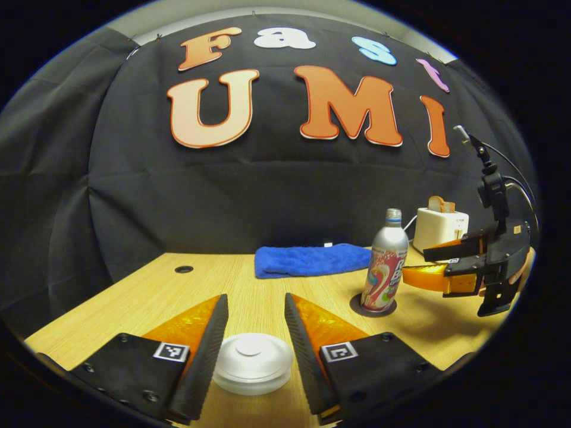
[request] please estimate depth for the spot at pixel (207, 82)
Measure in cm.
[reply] Its depth is about 45.1 centimeters.
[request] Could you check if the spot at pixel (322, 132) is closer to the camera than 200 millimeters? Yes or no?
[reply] no
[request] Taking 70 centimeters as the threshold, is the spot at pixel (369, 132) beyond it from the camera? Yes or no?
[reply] no
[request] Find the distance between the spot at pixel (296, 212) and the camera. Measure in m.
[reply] Looks like 0.593 meters.
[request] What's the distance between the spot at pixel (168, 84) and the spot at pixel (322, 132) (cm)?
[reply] I get 58.7 centimeters.
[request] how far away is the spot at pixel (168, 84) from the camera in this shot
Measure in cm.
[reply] 43.1 centimeters from the camera.
